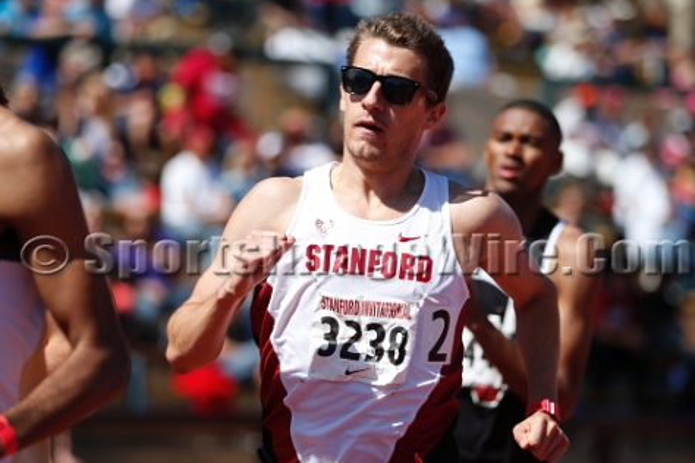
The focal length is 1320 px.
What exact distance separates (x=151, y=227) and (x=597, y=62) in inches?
310

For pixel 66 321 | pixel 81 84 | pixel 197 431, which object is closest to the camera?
pixel 66 321

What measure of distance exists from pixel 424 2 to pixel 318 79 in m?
3.13

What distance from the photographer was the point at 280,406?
4.29 m

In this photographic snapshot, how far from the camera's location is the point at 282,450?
4.29 m

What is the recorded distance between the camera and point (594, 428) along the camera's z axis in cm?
1198

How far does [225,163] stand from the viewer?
41.8 ft

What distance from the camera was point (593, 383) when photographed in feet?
43.9

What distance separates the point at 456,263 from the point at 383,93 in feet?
1.96

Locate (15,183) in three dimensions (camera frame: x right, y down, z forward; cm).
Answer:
(-82, -12, 325)

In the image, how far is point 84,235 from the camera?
3348 millimetres

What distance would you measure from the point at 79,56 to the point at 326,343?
375 inches

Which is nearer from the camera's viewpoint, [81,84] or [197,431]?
[197,431]

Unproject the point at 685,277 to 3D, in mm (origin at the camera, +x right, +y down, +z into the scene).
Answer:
(3873, 529, 15103)

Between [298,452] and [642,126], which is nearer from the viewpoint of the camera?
[298,452]

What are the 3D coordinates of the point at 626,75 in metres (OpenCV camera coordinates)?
(3.65, -2.04, 17.27)

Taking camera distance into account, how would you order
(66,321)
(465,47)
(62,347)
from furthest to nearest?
(465,47) → (62,347) → (66,321)

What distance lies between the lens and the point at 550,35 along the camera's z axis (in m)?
17.9

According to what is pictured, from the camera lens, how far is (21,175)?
3.26 meters

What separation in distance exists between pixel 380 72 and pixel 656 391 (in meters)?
10.1

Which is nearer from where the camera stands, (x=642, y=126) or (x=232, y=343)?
(x=232, y=343)

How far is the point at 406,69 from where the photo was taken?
4304 mm

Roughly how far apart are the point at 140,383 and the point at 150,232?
1354 mm
